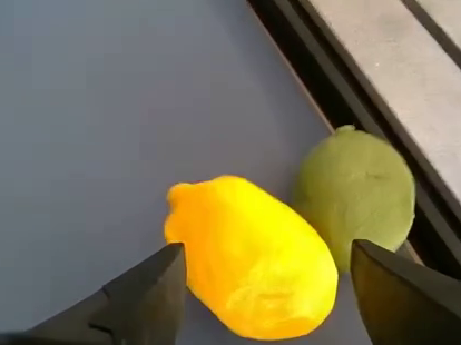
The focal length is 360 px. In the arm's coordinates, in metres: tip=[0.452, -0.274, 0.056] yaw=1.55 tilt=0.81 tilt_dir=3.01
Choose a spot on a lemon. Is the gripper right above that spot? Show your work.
Lemon: at (253, 258)
Where the gripper would land: (257, 268)
Offset right in the image: about -0.001 m
Offset up in the image: about 0.003 m
Image right, in the arm's axes = (cos(yaw), sin(yaw)) = (cos(1.55), sin(1.55)) = (0.021, 1.000)
Image up, in the arm's axes = (-sin(yaw), cos(yaw)) = (-1.000, 0.021)
Move = offset right * image right + offset up * image up = -0.001 * (0.021, 1.000) + 0.003 * (-1.000, 0.021) = (-0.003, -0.001) m
Target = tip + move = (0.452, -0.274) + (-0.003, -0.001) = (0.449, -0.275) m
Length of the move = sqrt((-0.003)^2 + (-0.001)^2) = 0.003 m
Lined up (within 0.02 m)? 0.003 < 0.02, so yes
